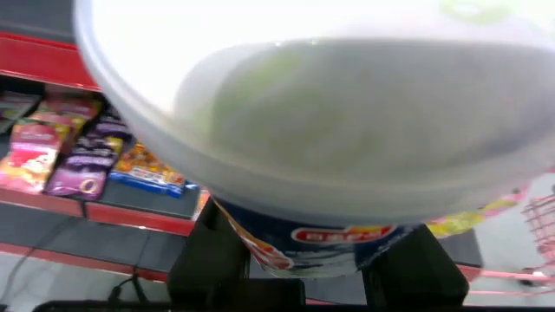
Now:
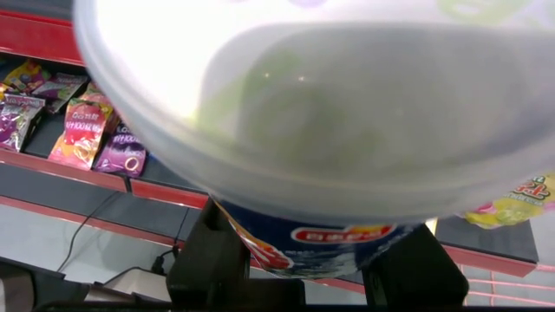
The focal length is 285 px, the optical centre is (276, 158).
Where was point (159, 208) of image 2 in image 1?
[117, 234]
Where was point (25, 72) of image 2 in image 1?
out of view
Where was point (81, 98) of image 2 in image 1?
[32, 117]
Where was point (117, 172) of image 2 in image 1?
[72, 195]
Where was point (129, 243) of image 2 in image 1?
[82, 274]
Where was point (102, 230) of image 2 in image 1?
[50, 261]
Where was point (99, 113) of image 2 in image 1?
[52, 133]
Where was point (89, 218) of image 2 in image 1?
[35, 250]
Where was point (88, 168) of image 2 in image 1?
[37, 192]
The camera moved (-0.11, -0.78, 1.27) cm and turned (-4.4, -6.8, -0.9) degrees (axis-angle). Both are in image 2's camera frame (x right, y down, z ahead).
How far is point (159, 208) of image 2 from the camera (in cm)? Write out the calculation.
Same point in image 1: (117, 234)
Lens distortion: small
Without the rotation = (117, 234) rotated by (4.4, 6.8, 0.9) degrees = (160, 205)
Shift in y = 205 − 208 = -3 px, too small to triangulate
Estimated depth ≈ 102.8 cm
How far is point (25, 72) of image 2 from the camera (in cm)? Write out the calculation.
Same point in image 1: out of view, so can't triangulate
Estimated depth ≈ 78.7 cm
